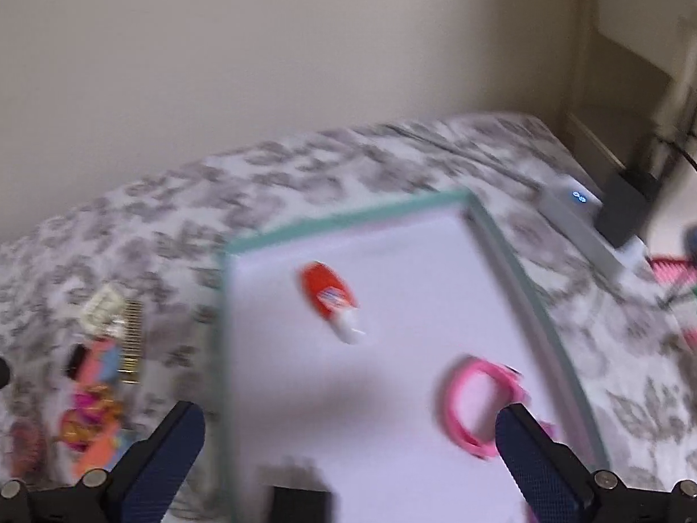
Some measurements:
Question: If this photo were rotated 180 degrees, which would then sit nearer the bottom edge, the white power strip or the pink watch?
Answer: the white power strip

Question: With x increasing rightward, is the step dx from the pink watch to the image centre positive?
Answer: no

Question: Would the pink watch have to shift left in the image to move horizontally toward the white power strip?
Answer: no

